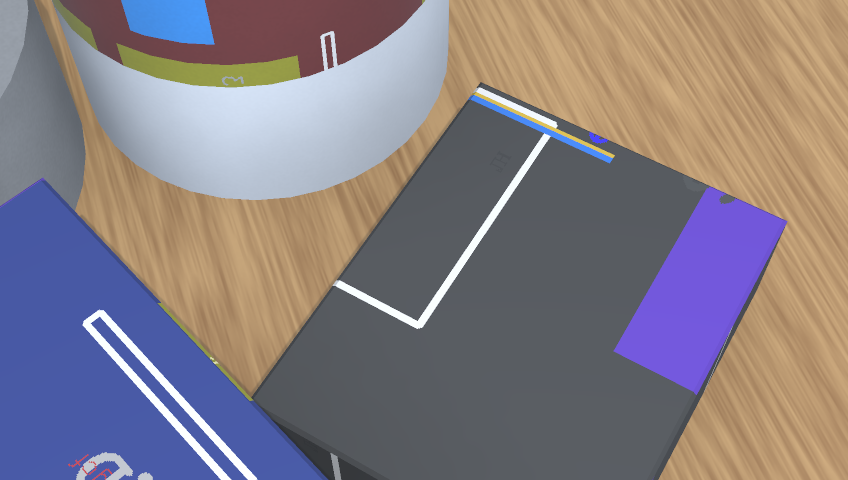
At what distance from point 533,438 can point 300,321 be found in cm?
6.6

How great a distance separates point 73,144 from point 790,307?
0.524 feet

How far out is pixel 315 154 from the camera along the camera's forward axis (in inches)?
10.60

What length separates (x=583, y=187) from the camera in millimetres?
246

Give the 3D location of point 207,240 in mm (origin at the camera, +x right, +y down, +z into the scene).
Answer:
(-48, 0, 274)

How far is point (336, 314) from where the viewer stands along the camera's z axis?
231 mm

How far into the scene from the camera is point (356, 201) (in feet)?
0.92

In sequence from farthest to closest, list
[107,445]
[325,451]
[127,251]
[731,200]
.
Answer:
[127,251] → [731,200] → [325,451] → [107,445]

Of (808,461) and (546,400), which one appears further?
(808,461)

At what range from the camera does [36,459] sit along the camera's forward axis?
0.606 ft

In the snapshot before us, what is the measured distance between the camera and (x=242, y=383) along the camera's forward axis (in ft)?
0.84

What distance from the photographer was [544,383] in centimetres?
22.4

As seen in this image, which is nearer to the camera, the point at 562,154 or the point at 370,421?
the point at 370,421

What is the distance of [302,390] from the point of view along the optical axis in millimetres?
223

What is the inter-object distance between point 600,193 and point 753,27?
8.7 centimetres

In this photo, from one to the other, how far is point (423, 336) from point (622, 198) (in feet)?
0.16

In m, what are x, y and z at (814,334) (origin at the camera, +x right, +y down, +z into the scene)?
(0.082, 0.020, 0.261)
